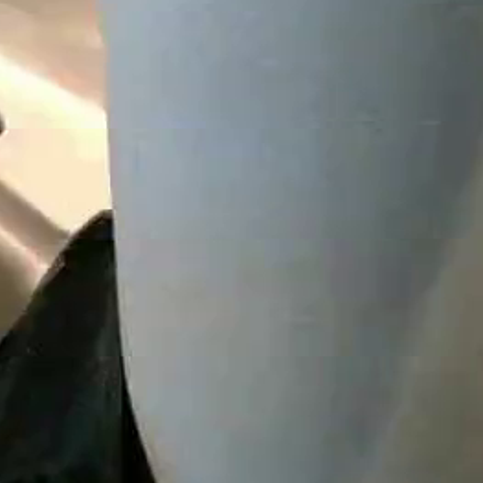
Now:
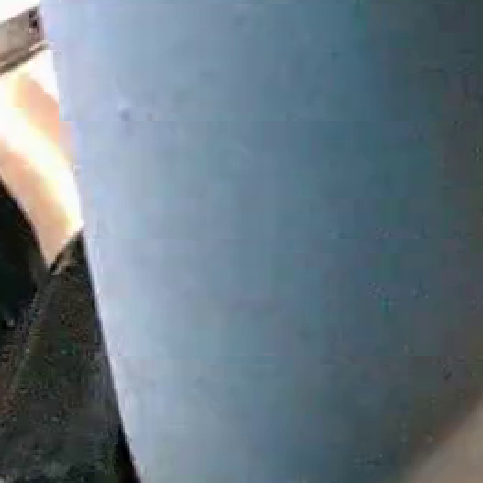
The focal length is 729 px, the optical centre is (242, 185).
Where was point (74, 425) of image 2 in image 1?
on the gripper
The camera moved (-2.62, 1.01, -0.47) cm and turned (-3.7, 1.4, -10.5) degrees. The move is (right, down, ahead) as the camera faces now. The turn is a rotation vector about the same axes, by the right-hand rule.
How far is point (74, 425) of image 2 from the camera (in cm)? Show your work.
Same point in image 1: it moves with the camera, so can't triangulate
Depth ~ 6.8 cm
